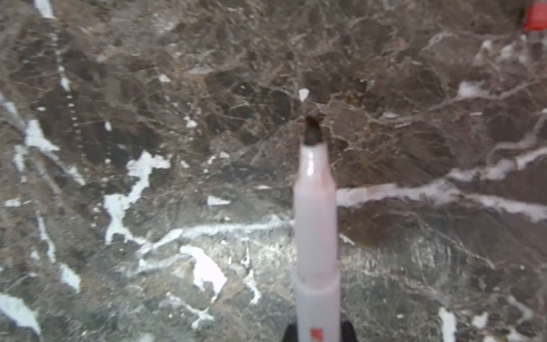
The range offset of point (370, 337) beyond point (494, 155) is 0.031 m.
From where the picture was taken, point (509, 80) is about 0.109 m away.
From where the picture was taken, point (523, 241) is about 0.121 m away.
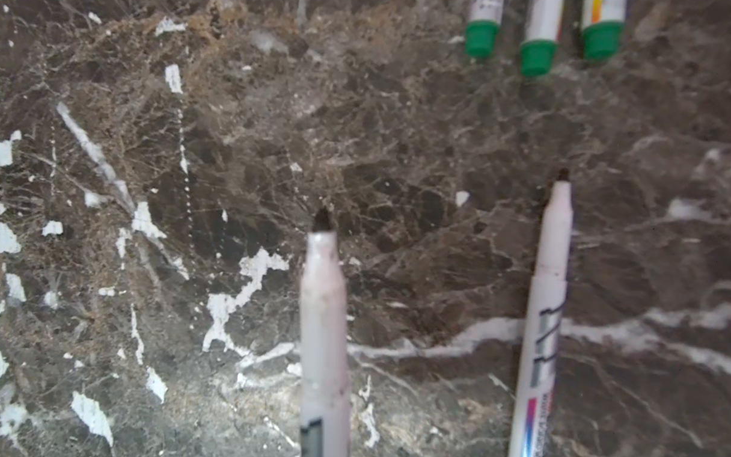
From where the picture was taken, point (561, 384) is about 0.146 m away.
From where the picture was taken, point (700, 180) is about 0.139 m away.
